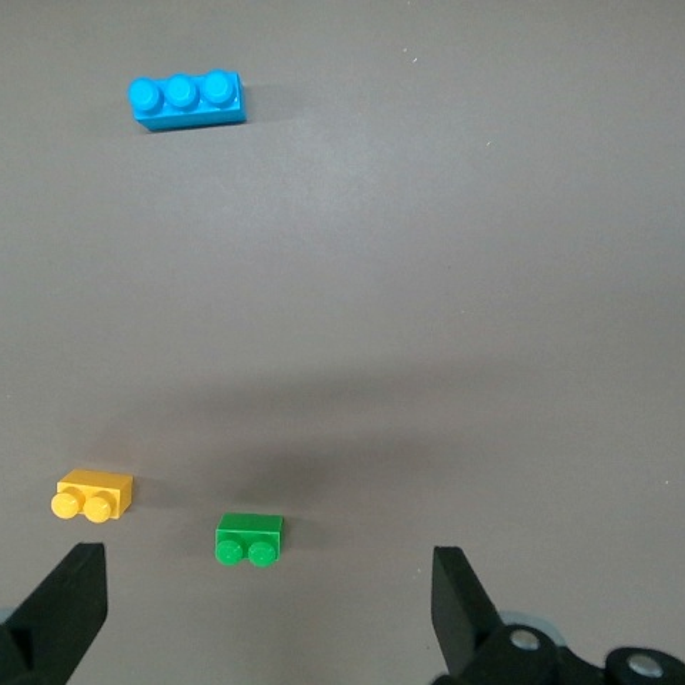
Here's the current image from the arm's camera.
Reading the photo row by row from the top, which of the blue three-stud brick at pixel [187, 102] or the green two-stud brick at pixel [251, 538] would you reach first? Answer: The blue three-stud brick.
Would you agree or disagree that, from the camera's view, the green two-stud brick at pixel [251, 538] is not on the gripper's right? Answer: Agree.
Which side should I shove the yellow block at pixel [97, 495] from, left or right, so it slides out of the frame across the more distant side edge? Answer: Left.
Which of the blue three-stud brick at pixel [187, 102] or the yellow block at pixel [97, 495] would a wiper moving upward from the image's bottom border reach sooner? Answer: The yellow block.
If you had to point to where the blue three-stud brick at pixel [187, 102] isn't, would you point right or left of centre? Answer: Right.
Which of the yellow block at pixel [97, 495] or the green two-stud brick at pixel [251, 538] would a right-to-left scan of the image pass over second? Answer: The yellow block.
